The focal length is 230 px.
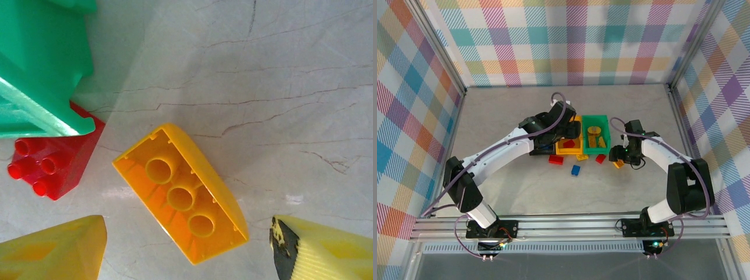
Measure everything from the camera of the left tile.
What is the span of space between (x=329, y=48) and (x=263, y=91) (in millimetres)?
30

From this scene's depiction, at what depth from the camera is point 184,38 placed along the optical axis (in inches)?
4.07

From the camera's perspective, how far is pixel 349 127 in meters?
0.099

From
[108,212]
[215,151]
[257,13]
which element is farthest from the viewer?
[108,212]

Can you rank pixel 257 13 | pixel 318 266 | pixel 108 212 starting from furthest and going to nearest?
pixel 108 212 > pixel 257 13 > pixel 318 266

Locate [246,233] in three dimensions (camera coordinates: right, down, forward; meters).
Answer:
(0.027, 0.040, 0.098)

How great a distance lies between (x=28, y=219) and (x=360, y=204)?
20.2cm

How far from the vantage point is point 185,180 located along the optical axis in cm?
10.0

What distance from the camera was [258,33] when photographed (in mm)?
96

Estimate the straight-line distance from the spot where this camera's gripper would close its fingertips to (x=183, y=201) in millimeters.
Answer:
12

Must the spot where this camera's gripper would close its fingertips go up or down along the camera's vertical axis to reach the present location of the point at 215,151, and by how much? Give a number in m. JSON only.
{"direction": "up", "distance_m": 0.030}

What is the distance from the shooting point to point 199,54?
0.104 metres

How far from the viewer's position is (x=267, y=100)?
0.339 feet

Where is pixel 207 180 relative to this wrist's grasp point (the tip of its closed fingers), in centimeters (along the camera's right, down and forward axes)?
(0.9, -1.8, 0.6)

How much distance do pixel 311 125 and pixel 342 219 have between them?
0.051 meters

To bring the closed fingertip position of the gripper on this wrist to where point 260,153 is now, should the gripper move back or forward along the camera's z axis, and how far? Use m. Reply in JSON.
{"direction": "forward", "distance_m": 0.018}

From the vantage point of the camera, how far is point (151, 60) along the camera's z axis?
0.109 m

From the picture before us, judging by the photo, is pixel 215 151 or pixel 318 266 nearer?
pixel 318 266

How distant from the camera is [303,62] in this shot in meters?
0.096

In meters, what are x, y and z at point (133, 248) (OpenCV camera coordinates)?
(-0.033, 0.069, 0.146)

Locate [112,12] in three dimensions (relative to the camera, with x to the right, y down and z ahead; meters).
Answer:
(-0.034, -0.061, 0.107)

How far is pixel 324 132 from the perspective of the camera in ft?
0.334

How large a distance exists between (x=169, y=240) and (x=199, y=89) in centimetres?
9.1

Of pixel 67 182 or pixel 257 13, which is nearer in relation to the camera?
pixel 257 13

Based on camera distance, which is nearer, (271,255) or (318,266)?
(318,266)

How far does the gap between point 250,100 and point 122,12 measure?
7.2cm
